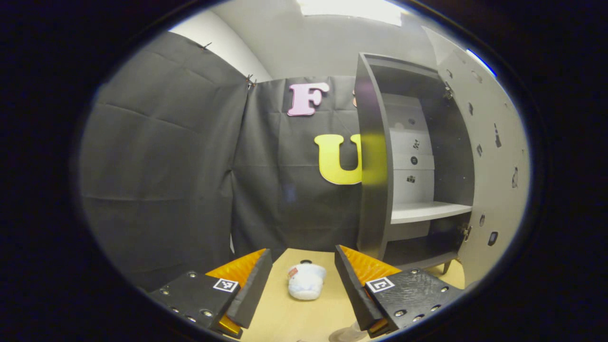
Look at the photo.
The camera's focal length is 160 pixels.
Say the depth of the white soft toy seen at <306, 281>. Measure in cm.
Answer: 37.0 centimetres.
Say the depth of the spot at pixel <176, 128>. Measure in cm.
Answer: 51.9 centimetres.
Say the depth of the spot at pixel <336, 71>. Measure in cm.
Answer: 214.6 centimetres.
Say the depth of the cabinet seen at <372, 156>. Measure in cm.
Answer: 46.4 centimetres.
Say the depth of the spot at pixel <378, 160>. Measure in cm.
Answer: 40.2 centimetres.
